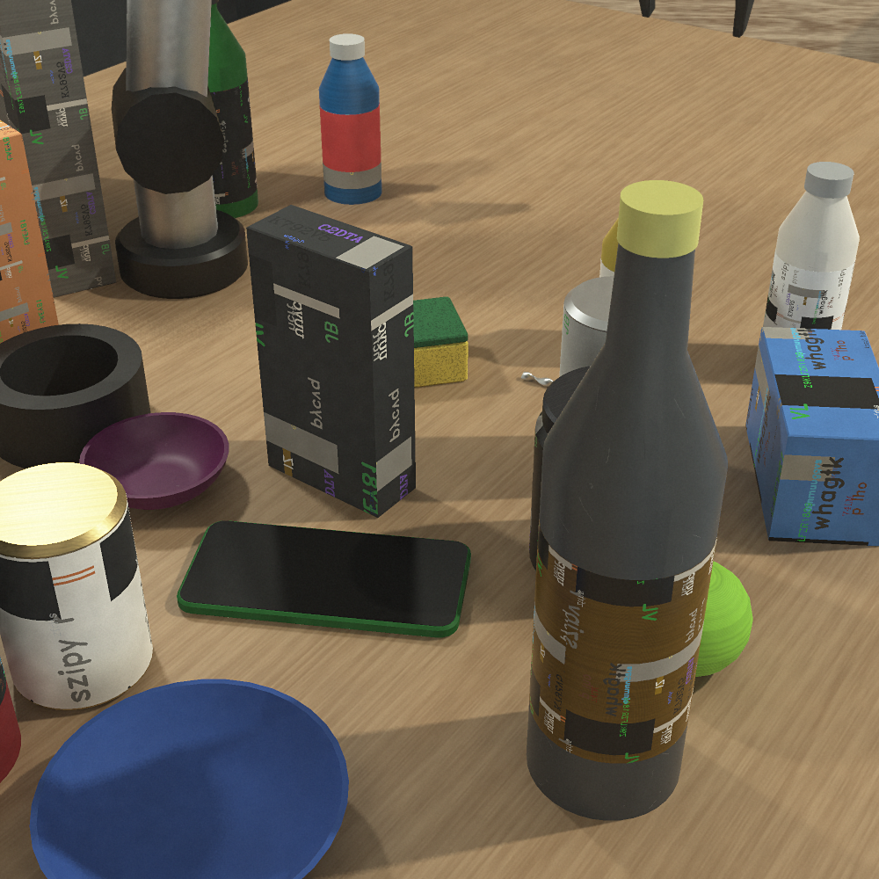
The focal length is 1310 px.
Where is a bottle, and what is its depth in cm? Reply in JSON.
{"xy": [627, 533], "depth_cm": 51.8}
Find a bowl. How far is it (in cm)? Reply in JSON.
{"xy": [192, 788], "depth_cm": 62.8}
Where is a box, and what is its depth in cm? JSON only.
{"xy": [336, 355], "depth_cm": 75.6}
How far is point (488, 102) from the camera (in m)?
1.383
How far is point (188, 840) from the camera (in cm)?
60.3
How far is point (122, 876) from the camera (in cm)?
58.6
